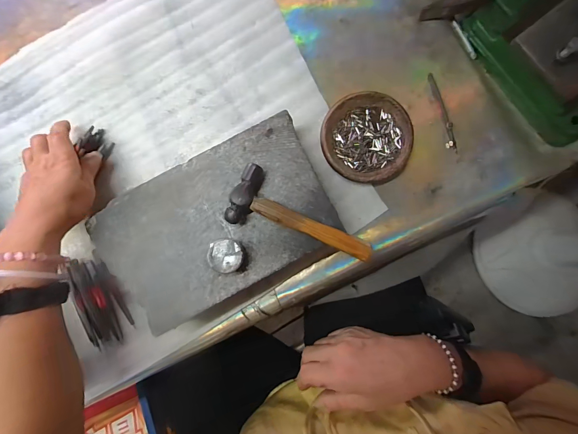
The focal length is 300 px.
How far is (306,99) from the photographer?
392 millimetres

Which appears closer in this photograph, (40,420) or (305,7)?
(40,420)

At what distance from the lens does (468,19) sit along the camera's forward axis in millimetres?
413

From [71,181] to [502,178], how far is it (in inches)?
19.88

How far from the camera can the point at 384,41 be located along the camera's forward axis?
1.363ft

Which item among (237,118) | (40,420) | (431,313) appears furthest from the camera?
(237,118)

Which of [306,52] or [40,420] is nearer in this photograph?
[40,420]

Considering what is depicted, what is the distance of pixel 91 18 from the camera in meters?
0.393

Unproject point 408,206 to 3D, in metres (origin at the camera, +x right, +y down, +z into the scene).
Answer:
(0.149, -0.013, 0.381)

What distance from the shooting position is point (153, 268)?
1.049 ft

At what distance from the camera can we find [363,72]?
0.415 meters

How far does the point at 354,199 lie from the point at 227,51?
0.258 m

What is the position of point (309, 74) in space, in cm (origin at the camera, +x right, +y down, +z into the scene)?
(2.7, -18.7, 40.0)

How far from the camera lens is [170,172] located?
0.329 m

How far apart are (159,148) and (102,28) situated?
17.2 cm

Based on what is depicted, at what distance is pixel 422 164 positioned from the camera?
1.282 feet

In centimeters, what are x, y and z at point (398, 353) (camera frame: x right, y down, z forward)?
(11.1, 13.8, 30.8)

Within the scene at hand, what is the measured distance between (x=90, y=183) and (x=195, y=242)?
0.142 metres

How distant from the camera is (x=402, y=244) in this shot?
0.386 metres

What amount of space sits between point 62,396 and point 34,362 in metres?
0.041

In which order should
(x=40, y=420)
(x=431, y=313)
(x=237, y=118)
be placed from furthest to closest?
(x=237, y=118)
(x=431, y=313)
(x=40, y=420)

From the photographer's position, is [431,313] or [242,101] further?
[242,101]

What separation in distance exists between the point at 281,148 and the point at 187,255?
0.152 metres
